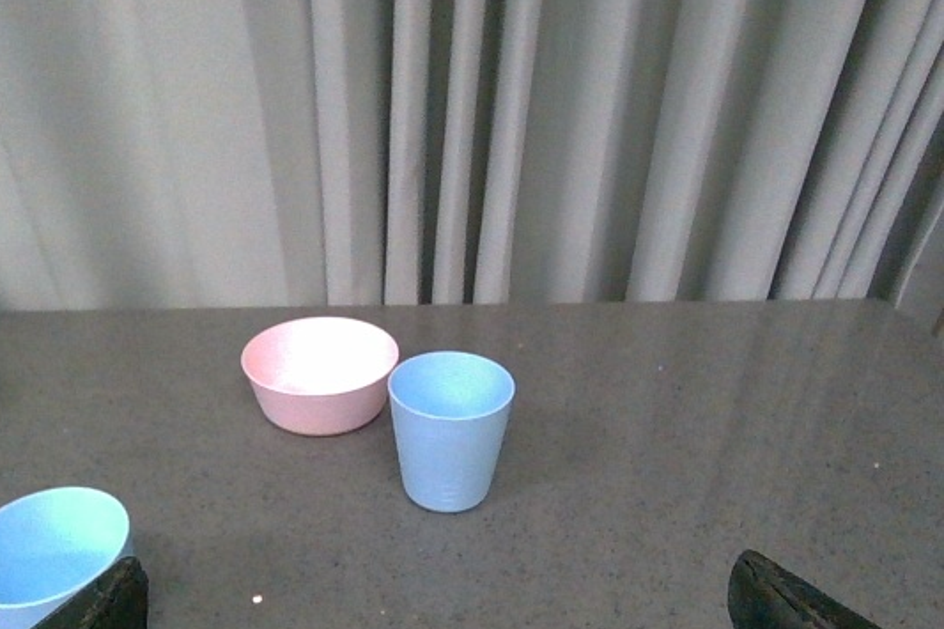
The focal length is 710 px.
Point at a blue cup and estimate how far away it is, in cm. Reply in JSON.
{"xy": [450, 397], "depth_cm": 47.2}
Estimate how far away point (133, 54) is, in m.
0.592
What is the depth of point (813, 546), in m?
0.423
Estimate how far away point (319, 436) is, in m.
0.526
